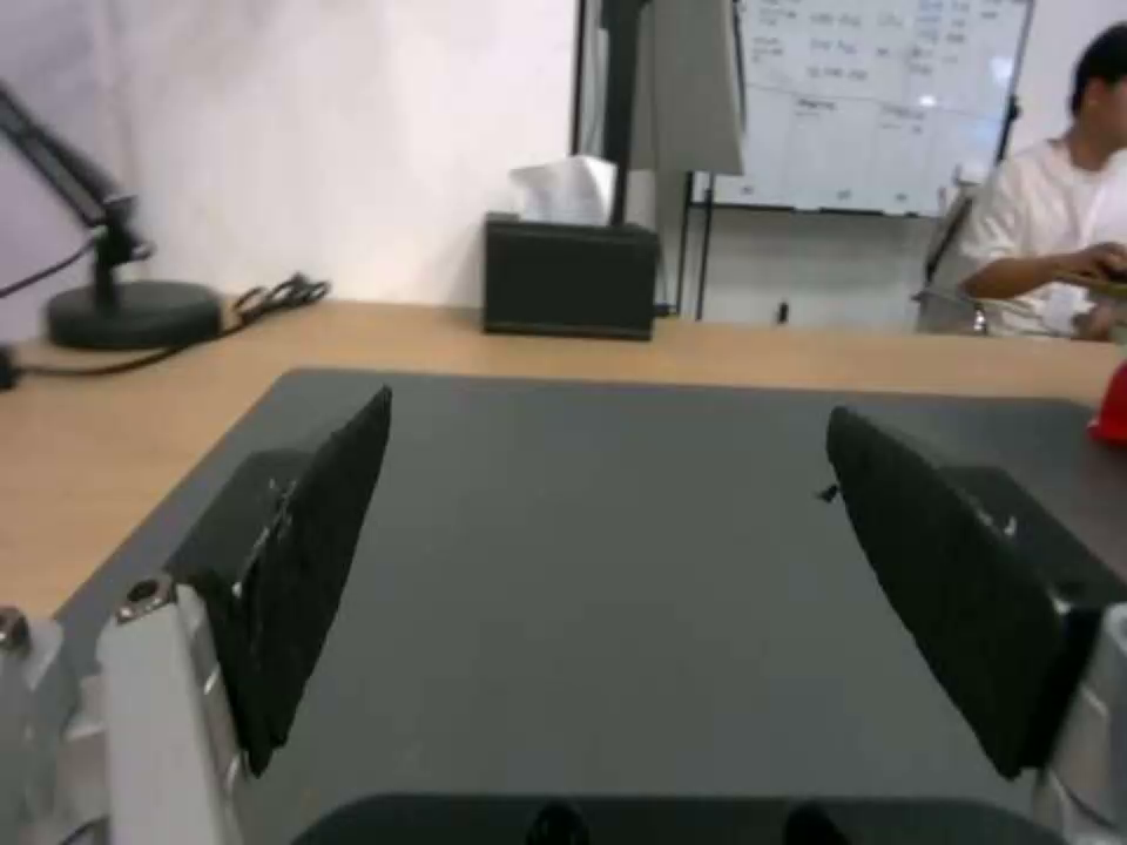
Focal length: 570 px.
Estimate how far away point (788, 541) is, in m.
0.331
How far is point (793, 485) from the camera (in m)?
0.386
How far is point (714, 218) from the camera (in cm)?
297.7
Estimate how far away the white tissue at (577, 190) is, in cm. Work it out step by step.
Real size ~ 11.6 cm
Edge pixels: (514, 190), (613, 190)
Size in the image = 613 - 514 = 99 px
Depth = focal length * real size / size in the image = 570 * 11.6 / 99 = 66.8 cm
